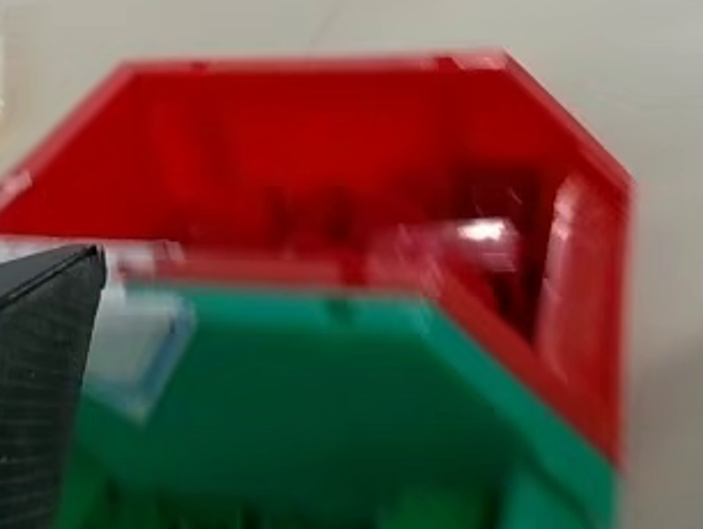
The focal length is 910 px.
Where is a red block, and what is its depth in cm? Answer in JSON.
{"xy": [283, 171], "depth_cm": 31.1}
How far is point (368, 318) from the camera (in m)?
0.18
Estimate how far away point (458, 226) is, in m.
0.27
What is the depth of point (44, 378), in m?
0.08
